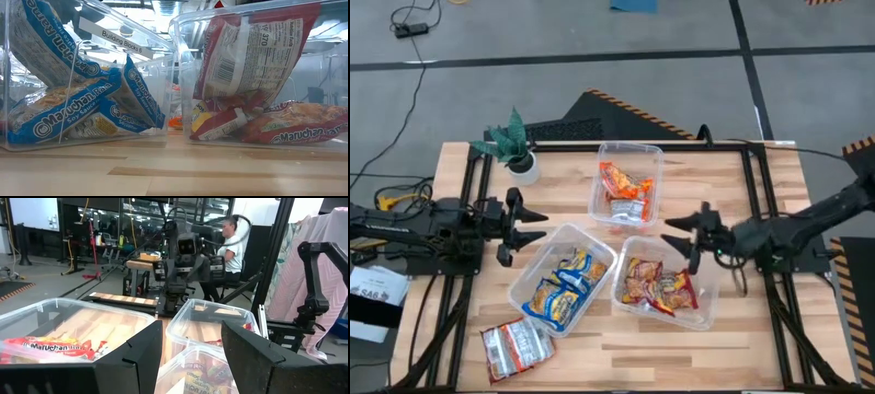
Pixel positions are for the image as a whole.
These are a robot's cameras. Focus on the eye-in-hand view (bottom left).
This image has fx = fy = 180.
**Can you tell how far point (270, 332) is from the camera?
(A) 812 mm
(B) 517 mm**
A

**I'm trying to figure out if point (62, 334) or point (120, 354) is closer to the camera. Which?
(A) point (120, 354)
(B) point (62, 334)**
A

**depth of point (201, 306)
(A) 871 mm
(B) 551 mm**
B

